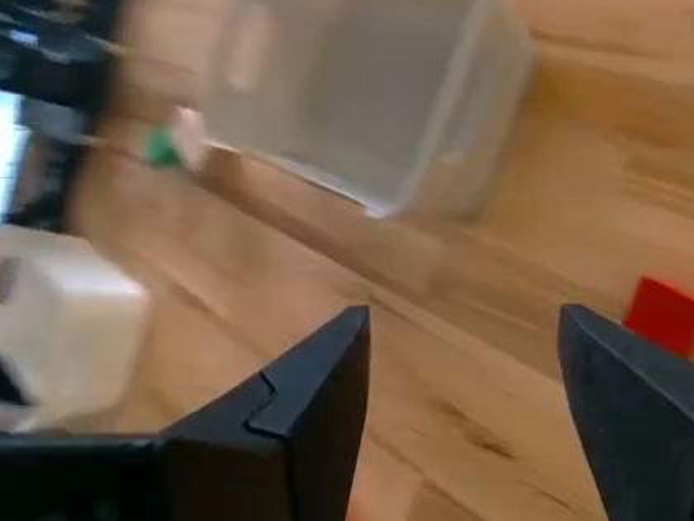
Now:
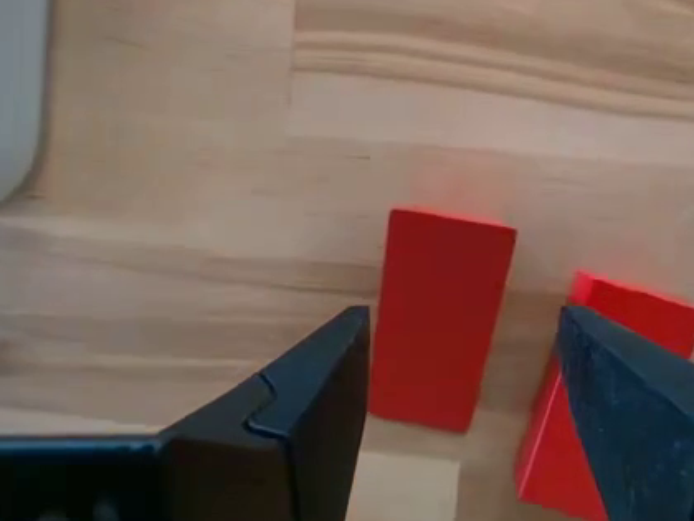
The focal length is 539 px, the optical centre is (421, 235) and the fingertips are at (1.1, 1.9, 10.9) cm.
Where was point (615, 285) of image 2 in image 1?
out of view
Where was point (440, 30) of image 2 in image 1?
out of view
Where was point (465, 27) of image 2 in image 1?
out of view
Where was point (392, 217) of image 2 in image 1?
[642, 280]
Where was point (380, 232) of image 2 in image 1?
[634, 286]
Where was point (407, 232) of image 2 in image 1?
[647, 289]
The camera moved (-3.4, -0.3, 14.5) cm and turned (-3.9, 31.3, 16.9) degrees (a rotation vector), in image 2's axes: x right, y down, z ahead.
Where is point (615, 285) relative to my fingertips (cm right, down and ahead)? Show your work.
Match in image 1: out of view, so can't triangulate
Depth by eye ≈ 13.4 cm
Right of the camera = (x − centre x) × depth ÷ focal length = (615 − 421) × 13.4 ÷ 539 = 4.8 cm
Down from the camera = (y − centre y) × depth ÷ focal length = (285 − 235) × 13.4 ÷ 539 = 1.2 cm
Offset = (right, down, depth) − fingertips = (4.8, 1.2, 13.4) − (1.1, 1.9, 10.9) = (3.7, -0.7, 2.5) cm
Would the fingertips close on that exact spot? no
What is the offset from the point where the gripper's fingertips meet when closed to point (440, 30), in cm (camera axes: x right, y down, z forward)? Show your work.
Match in image 1: out of view, so can't triangulate
Depth by eye ≈ 15.1 cm
Right of the camera = (x − centre x) × depth ÷ focal length = (440 − 421) × 15.1 ÷ 539 = 0.5 cm
Down from the camera = (y − centre y) × depth ÷ focal length = (30 − 235) × 15.1 ÷ 539 = -5.7 cm
Offset = (right, down, depth) − fingertips = (0.5, -5.7, 15.1) − (1.1, 1.9, 10.9) = (-0.6, -7.6, 4.2) cm
Would the fingertips close on that exact spot? no
